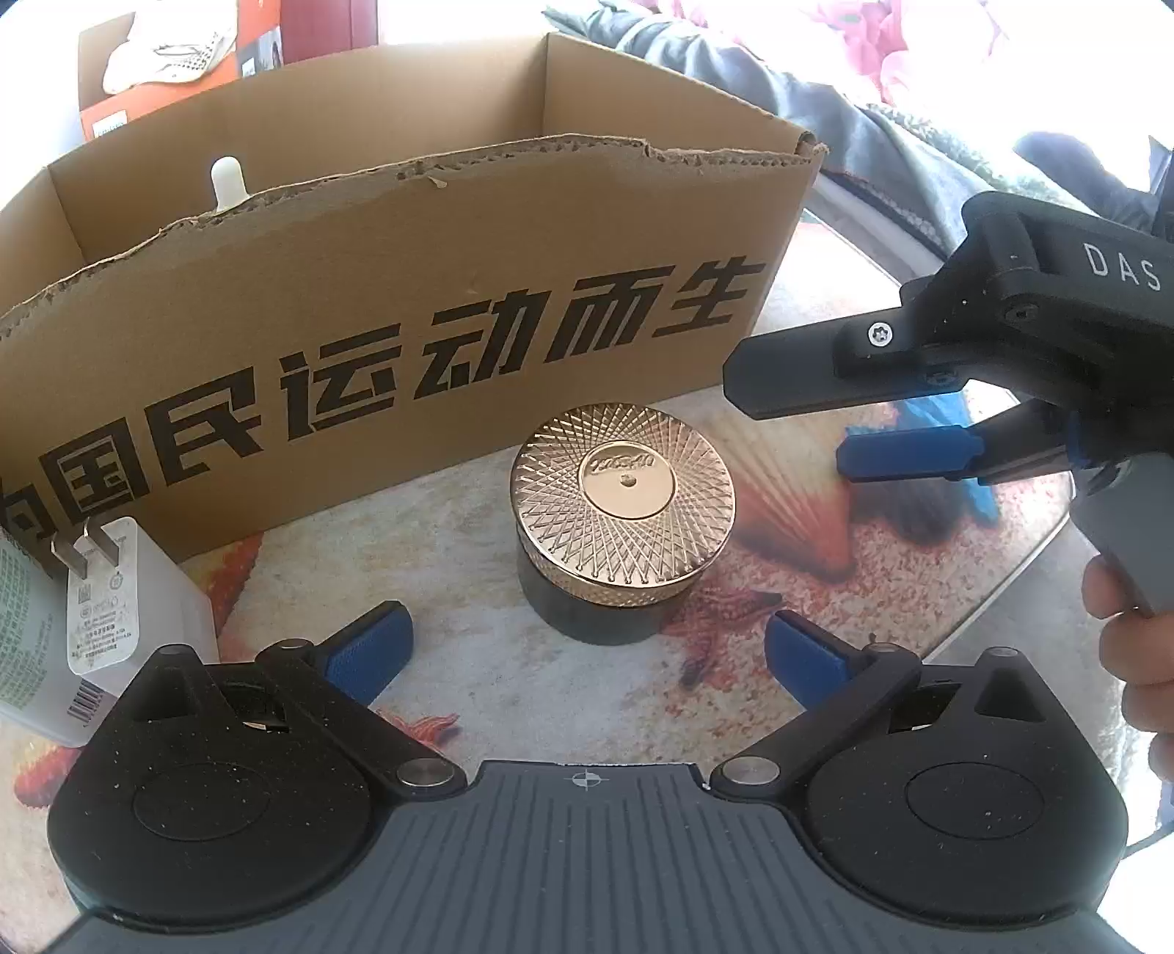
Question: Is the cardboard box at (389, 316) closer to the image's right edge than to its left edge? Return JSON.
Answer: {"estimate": "no"}

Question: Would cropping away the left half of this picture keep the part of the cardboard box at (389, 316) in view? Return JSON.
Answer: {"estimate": "no"}

